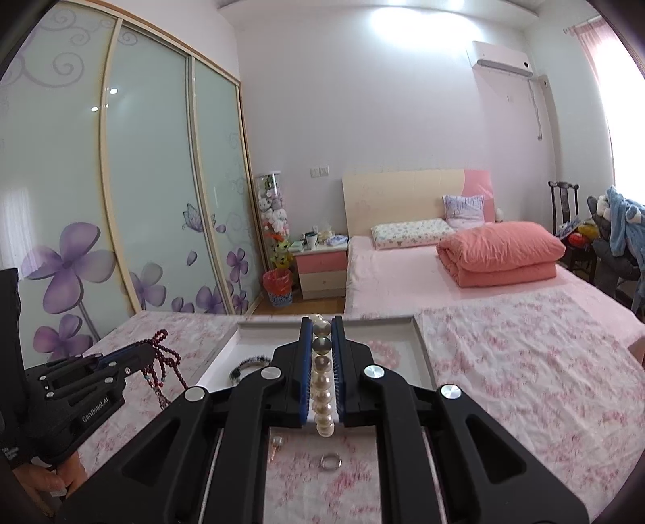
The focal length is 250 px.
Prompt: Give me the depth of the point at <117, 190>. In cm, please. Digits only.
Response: 83.2

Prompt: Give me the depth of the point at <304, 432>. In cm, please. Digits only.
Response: 23.5

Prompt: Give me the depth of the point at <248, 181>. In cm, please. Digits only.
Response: 226.2

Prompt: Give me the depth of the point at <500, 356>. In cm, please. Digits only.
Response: 28.0

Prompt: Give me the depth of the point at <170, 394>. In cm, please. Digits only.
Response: 29.9

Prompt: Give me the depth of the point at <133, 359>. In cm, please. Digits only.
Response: 14.1

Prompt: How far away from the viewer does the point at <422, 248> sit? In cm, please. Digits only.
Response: 169.4

